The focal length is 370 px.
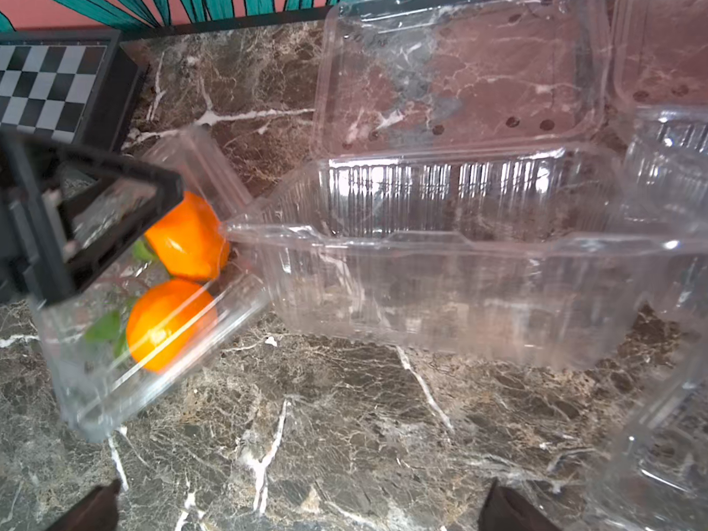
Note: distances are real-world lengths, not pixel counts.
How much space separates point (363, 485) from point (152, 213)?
0.192 m

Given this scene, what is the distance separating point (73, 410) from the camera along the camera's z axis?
0.888ft

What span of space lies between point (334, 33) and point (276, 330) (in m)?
0.235

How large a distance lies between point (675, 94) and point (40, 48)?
0.524 m

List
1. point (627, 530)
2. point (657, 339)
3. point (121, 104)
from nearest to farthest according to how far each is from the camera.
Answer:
point (627, 530) → point (657, 339) → point (121, 104)

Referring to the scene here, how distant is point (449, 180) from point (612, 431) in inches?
6.45

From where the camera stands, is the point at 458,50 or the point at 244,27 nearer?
the point at 458,50

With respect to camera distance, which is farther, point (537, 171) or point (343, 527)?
point (537, 171)

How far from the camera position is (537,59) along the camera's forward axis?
0.916ft

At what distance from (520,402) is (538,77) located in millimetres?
198

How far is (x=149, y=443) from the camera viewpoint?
0.830 ft

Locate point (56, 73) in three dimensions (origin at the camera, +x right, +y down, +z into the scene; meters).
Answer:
(-0.289, -0.174, 0.327)

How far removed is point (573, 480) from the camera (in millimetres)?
208

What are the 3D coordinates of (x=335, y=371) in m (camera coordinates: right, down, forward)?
(-0.014, 0.068, 0.245)

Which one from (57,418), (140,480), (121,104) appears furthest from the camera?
(121,104)

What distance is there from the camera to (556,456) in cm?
21.3

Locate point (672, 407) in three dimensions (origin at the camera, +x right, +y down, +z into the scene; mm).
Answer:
(162, 70, 212)

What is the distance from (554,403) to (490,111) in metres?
0.180

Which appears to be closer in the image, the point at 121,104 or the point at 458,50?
the point at 458,50

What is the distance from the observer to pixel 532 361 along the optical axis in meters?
0.225

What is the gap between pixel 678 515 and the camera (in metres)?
0.198

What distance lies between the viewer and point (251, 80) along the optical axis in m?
0.326

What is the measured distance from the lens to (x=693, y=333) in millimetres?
220
